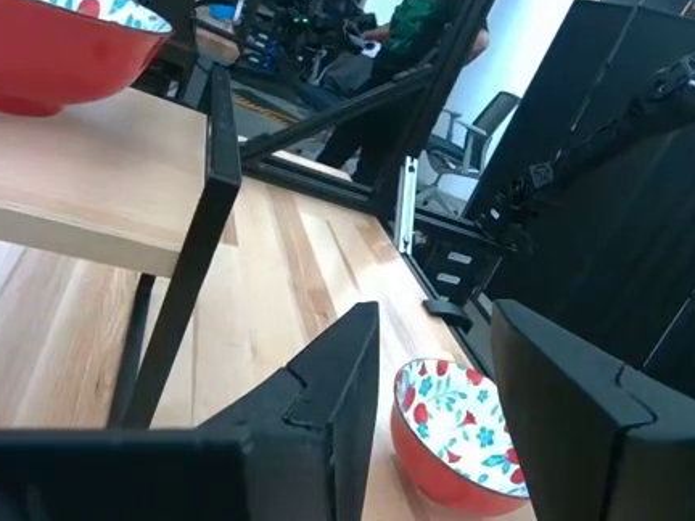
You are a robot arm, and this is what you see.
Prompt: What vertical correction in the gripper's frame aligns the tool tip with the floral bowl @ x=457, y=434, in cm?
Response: You'd move 21.2 cm down.

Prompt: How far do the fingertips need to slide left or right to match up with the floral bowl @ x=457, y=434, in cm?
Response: My estimate is 3.7 cm right.

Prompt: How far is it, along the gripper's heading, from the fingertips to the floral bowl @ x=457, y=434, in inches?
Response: 8.4 in more.

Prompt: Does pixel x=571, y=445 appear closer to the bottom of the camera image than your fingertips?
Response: Yes.

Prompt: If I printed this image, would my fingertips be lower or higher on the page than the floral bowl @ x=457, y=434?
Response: In the image, the fingertips appear higher than the floral bowl @ x=457, y=434.

